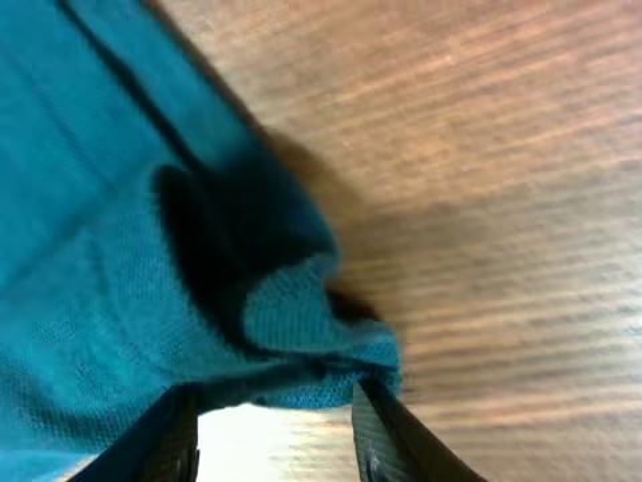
- What distance is the bunched corner hem at [302, 322] from the camera at in m?
- 0.085 m or so.
- What distance is the point at [507, 340] from the camera at in m?
- 0.089 m or so.
- What distance is the point at [226, 115] from the camera at in m?
- 0.083 m or so.
- What distance is the point at [531, 47] from the camera at in m?
- 0.071 m or so.
- What distance is the point at [224, 174] from the camera at in m?
- 0.088 m or so.
- What distance is the point at [40, 390] from the camera at in m?
- 0.105 m or so.
- What's the camera depth reading for the point at [51, 31] in m?
- I'd estimate 0.084 m.
